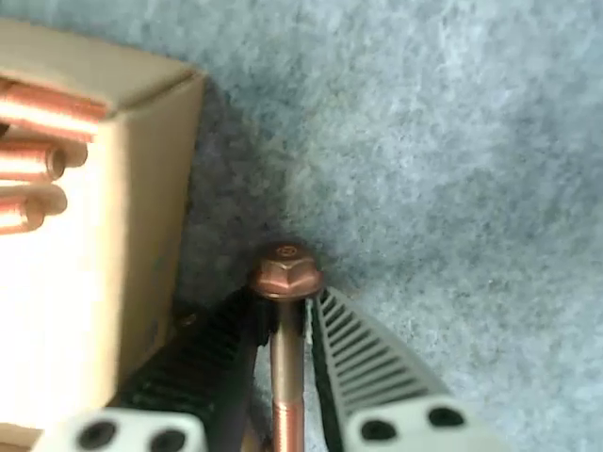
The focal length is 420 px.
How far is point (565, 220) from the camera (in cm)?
12.0
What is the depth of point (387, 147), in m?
0.110
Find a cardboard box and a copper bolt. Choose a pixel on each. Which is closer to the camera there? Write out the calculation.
Cardboard box: at (141, 235), depth ≈ 7.6 cm
Copper bolt: at (285, 275), depth ≈ 10.9 cm
Compare the depths: 7.6 < 10.9
Closer: cardboard box
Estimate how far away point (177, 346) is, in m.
0.098
